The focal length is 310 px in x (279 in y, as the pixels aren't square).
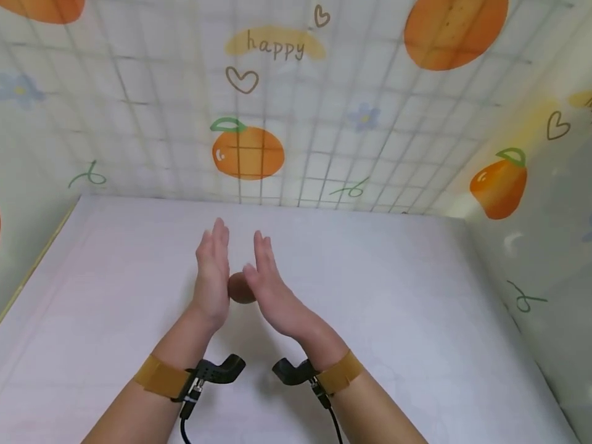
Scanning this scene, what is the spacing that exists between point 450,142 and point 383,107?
0.615 ft

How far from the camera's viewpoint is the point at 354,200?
32.47 inches

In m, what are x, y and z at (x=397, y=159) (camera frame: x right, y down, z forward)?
(0.232, -0.158, 0.686)

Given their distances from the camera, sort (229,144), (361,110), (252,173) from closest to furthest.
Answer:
(361,110) < (229,144) < (252,173)

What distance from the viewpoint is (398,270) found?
2.317ft

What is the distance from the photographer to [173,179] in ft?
2.47

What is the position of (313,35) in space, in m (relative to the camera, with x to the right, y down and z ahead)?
(0.028, -0.328, 0.485)

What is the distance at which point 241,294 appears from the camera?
1.520 feet

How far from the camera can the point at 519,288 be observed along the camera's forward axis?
24.67 inches

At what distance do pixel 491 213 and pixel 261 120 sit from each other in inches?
23.09

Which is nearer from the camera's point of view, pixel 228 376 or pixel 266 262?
pixel 228 376

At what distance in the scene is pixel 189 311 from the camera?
39.7 centimetres

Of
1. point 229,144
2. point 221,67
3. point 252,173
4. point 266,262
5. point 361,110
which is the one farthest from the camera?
point 252,173

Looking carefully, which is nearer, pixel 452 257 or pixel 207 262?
pixel 207 262

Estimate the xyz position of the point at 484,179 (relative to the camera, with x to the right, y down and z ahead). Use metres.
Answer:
(0.461, -0.117, 0.730)

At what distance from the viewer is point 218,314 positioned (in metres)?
0.41

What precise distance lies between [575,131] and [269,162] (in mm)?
584

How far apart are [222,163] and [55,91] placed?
12.57 inches

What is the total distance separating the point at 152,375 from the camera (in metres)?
0.35

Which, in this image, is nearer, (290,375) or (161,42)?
(290,375)

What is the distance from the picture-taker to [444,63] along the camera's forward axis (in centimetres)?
50.6

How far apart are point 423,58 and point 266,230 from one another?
49.7 cm

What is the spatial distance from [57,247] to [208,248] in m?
0.49
